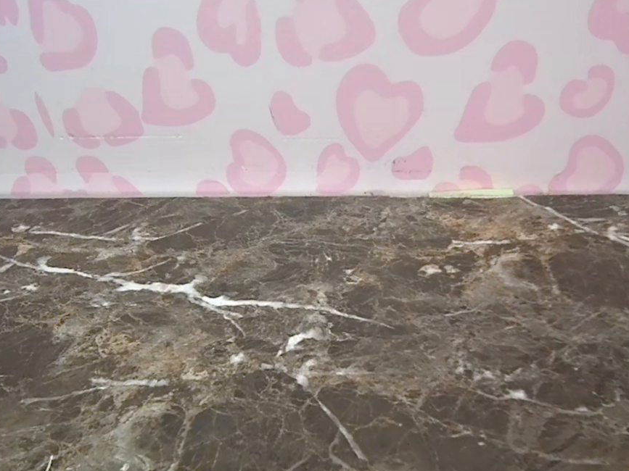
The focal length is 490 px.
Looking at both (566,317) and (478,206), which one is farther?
(478,206)

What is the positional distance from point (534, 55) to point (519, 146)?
0.07 meters

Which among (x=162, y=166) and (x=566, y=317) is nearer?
(x=566, y=317)

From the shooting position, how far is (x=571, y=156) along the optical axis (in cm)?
43.1

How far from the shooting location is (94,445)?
0.25 metres

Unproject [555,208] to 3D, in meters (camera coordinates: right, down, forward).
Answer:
(0.195, -0.018, 0.391)

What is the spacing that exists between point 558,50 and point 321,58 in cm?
18.6

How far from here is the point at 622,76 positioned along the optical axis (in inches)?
15.51

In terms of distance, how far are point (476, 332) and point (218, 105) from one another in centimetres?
29.2

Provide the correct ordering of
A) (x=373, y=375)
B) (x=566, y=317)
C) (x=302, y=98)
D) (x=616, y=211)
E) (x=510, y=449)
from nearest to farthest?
(x=510, y=449), (x=373, y=375), (x=566, y=317), (x=616, y=211), (x=302, y=98)

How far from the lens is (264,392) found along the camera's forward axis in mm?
267

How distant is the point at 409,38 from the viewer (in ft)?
1.33

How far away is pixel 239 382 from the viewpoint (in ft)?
0.90

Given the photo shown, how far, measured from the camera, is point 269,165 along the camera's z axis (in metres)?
0.48

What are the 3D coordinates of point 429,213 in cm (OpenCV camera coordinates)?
(9.4, -1.5, 40.1)

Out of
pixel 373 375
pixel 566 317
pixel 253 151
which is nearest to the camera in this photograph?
pixel 373 375

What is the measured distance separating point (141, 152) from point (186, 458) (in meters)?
0.32

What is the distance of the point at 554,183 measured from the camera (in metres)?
0.45

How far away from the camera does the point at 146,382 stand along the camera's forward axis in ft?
0.92

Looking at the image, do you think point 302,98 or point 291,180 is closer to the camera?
point 302,98

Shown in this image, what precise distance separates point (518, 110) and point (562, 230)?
0.11 m

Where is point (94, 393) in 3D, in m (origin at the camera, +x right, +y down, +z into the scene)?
(-0.126, 0.086, 0.277)

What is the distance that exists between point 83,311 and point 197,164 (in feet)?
0.62
